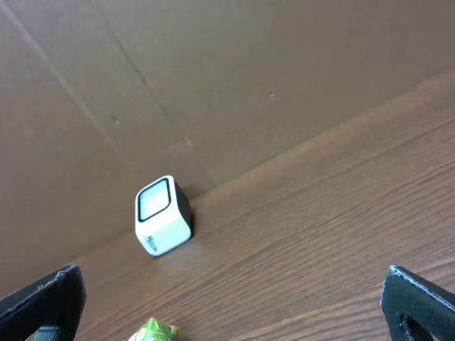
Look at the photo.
Could you tell me whether the white barcode scanner would fit into a gap 200 mm wide? Format: JSON
Answer:
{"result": true}
